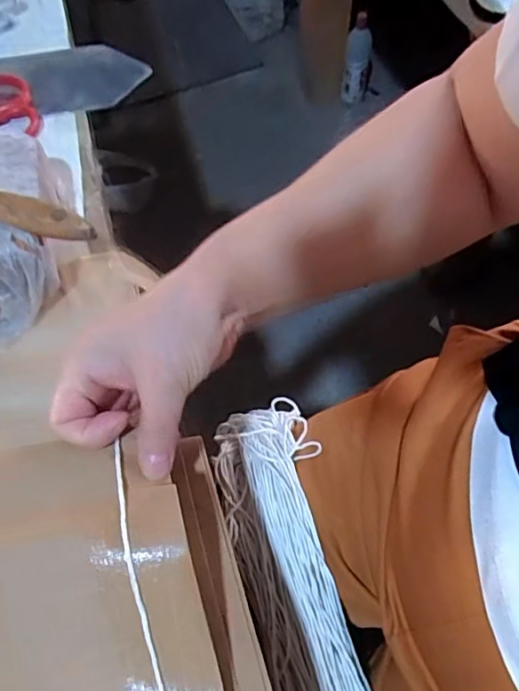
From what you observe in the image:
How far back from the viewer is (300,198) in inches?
13.09

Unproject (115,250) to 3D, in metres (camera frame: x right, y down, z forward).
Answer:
(-0.116, -0.066, 0.458)

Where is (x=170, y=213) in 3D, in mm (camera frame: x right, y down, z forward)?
(-248, -319, 1579)

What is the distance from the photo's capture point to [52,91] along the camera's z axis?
0.583 meters

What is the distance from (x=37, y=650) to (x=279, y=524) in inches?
8.56

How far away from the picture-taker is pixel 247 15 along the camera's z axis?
192.0 centimetres

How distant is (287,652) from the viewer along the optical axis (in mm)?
397

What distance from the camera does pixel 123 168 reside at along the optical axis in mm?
1585

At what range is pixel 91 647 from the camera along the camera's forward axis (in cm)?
24.8

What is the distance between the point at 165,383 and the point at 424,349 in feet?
3.213

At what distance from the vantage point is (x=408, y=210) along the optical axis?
13.29 inches

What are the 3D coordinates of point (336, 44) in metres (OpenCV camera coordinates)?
(0.189, -0.741, 1.658)

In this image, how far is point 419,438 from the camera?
1.203 ft

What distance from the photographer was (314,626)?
1.293ft

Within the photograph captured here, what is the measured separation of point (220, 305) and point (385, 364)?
924 mm
